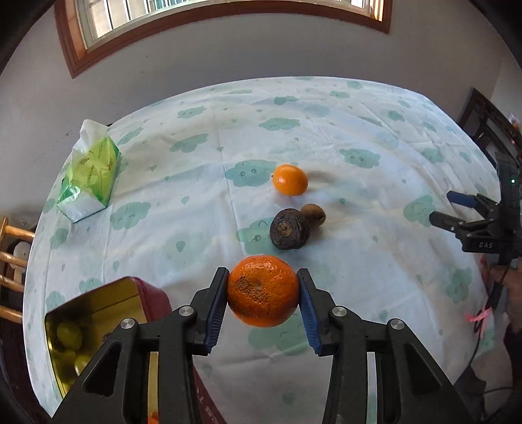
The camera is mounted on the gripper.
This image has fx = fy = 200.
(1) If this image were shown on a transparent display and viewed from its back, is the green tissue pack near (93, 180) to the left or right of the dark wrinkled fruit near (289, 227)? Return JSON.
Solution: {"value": "right"}
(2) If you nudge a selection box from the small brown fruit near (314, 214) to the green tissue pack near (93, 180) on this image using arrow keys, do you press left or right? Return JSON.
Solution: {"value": "left"}
